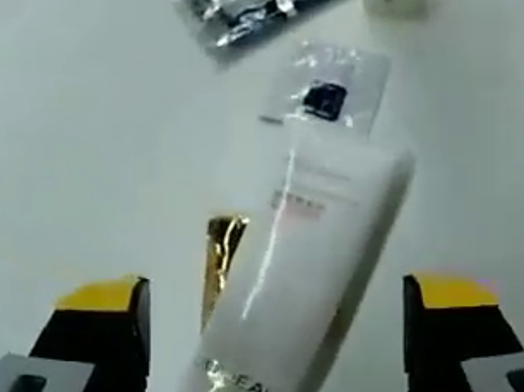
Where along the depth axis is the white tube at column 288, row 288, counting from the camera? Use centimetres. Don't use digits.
Fourteen centimetres
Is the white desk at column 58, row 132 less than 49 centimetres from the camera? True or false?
True
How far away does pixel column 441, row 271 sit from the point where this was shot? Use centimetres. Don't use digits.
Fifteen centimetres
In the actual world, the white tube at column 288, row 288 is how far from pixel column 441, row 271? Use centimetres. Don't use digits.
Seven centimetres
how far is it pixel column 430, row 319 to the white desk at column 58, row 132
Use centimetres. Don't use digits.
Twenty-six centimetres
